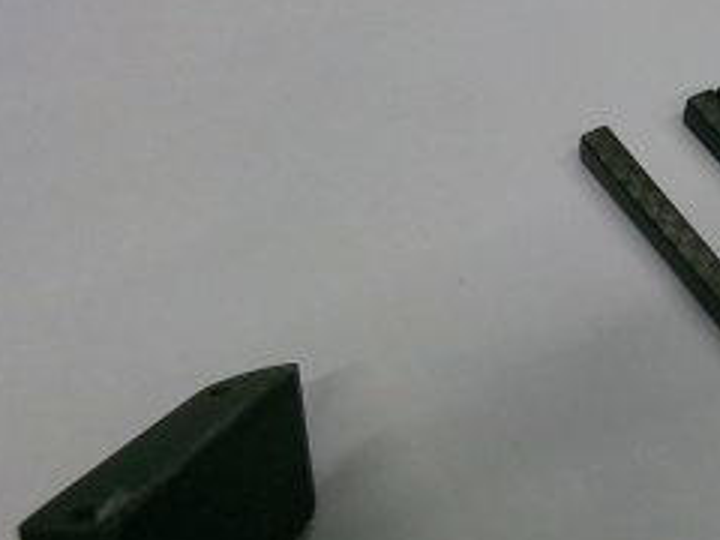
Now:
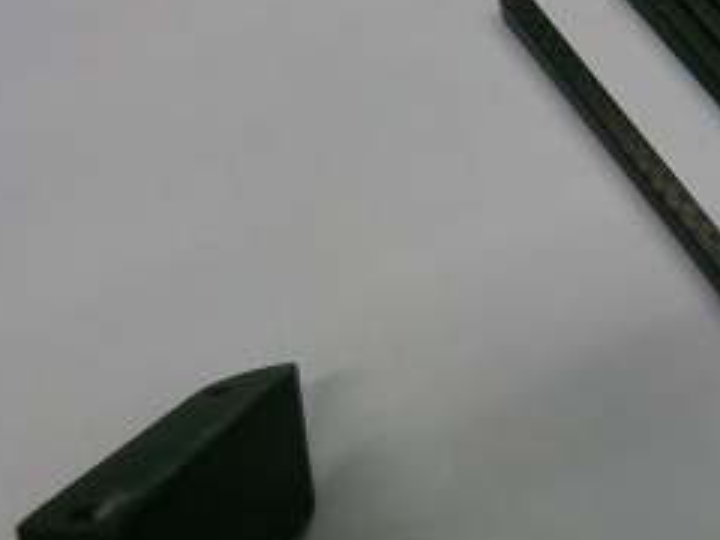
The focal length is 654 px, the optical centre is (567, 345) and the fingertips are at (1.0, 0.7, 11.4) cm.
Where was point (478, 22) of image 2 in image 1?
[557, 163]
